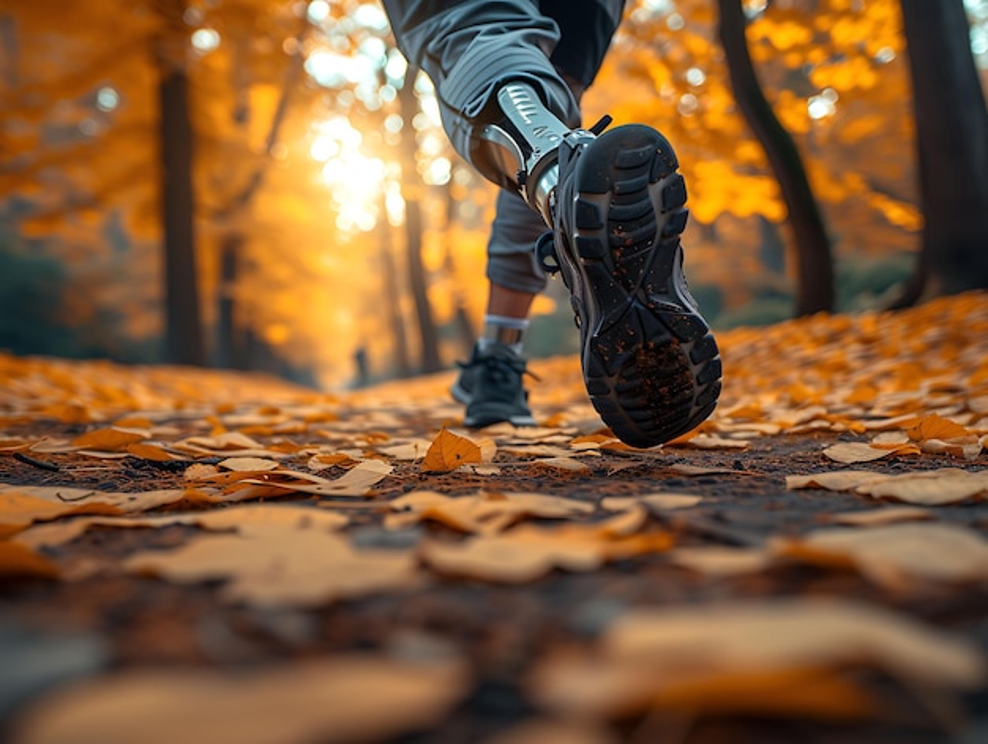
estimated depth of the black shoe near column 632, row 283 = 85.1 cm.
estimated depth of the spot at column 464, row 631 = 52.3 cm.
the black shoe near column 632, row 283 to the spot at column 437, row 46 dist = 38.1 cm.
the spot at column 802, row 564 camera depth = 56.4 cm.
the spot at column 437, row 46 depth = 105.2 cm.
the spot at column 925, row 567 depth value = 54.5 cm.
